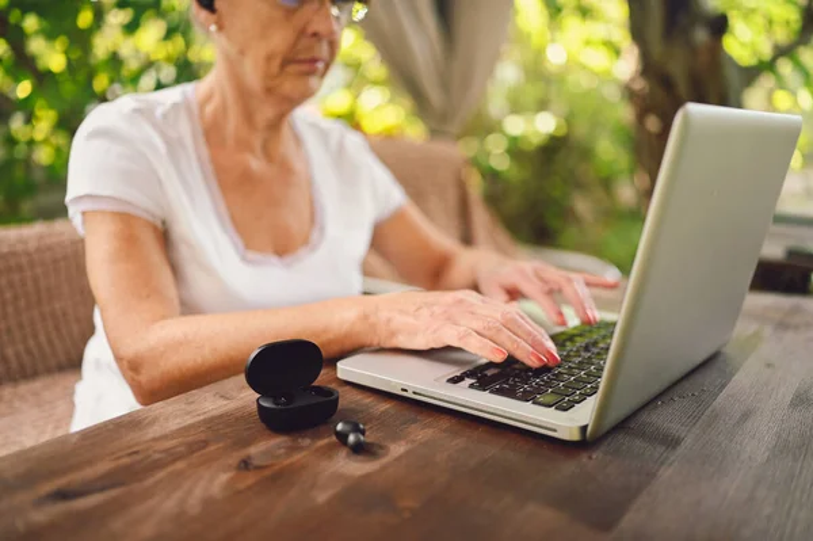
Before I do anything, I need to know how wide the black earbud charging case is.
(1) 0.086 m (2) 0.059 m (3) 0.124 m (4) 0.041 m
2
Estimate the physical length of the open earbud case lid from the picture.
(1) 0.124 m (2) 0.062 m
2
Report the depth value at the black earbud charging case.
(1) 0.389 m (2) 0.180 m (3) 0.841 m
3
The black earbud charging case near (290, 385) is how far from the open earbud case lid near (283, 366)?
0.016 m
